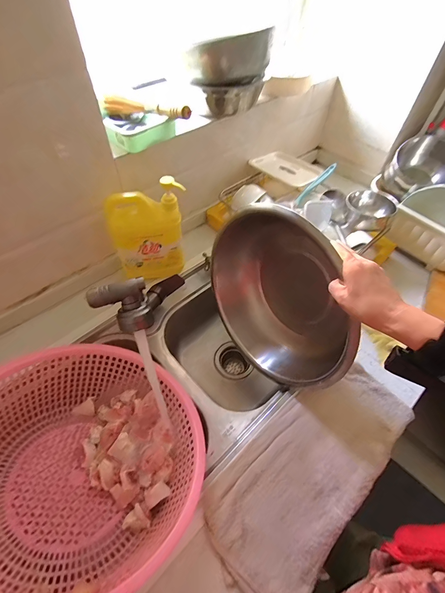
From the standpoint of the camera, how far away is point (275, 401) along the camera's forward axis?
22.89 inches

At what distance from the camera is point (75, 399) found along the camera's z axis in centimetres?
56.7

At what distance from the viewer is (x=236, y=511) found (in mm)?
454

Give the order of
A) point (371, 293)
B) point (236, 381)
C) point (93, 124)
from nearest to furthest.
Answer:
1. point (371, 293)
2. point (93, 124)
3. point (236, 381)

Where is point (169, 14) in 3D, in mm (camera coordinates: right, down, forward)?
(-174, -933, 970)

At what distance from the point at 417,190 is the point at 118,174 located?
2.232 ft

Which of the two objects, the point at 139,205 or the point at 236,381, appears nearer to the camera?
the point at 139,205

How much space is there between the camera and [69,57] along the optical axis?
446mm

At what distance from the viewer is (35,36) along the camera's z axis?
1.364 feet

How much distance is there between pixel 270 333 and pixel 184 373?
0.668ft

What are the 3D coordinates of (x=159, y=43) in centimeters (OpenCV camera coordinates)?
(-21.9, -88.7, 102.6)

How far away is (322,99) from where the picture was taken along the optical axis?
0.92 metres

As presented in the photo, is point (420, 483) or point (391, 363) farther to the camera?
point (420, 483)

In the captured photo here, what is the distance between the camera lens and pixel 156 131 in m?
0.59

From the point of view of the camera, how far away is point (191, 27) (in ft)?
3.30

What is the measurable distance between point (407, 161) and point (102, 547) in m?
1.02

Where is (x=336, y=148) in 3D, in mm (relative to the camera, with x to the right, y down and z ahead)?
(401, -523, 1033)

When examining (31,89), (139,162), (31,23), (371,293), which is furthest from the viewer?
(139,162)

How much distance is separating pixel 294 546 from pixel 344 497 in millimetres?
107

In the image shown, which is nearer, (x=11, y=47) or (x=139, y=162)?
(x=11, y=47)

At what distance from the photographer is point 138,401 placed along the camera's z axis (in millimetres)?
569

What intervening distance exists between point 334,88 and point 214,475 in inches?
42.90

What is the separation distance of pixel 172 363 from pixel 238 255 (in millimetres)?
269
